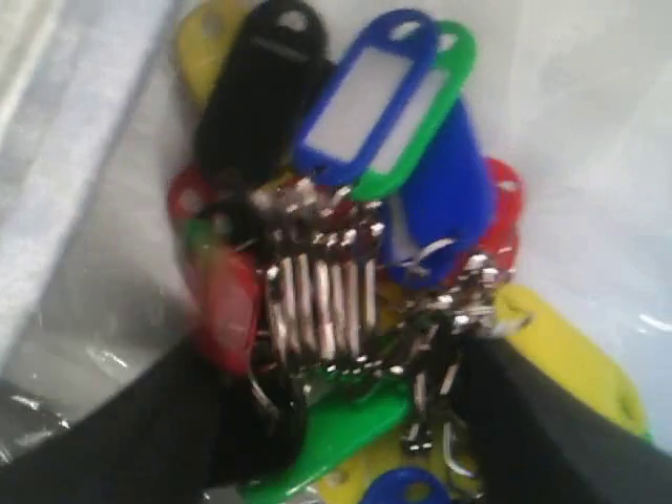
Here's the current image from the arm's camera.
1. Please report the distance between the lens and the key tags at pixel [347, 210].
A) 2.0 inches
B) 4.0 inches
C) 8.1 inches
B
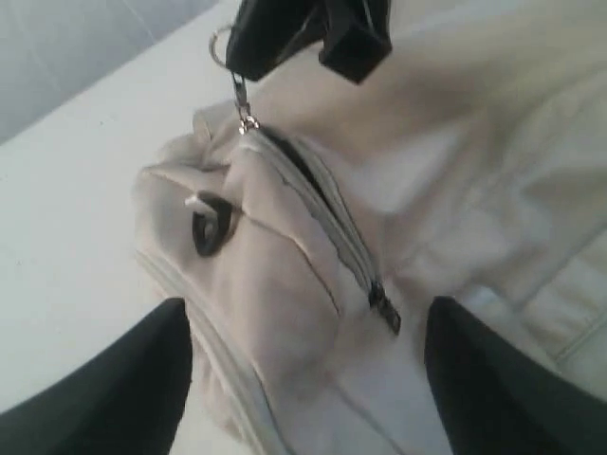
2. Please report the distance between the lens and the spot at [178, 92].
A) 23.0 inches
B) 11.3 inches
A
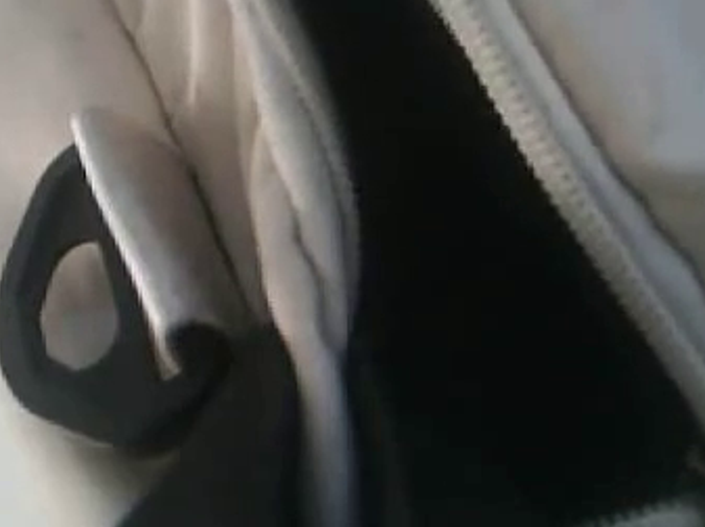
3. Please report the distance between the lens and the spot at [302, 440].
A) 6.1 inches
B) 10.2 inches
C) 16.9 inches
D) 3.7 inches
D
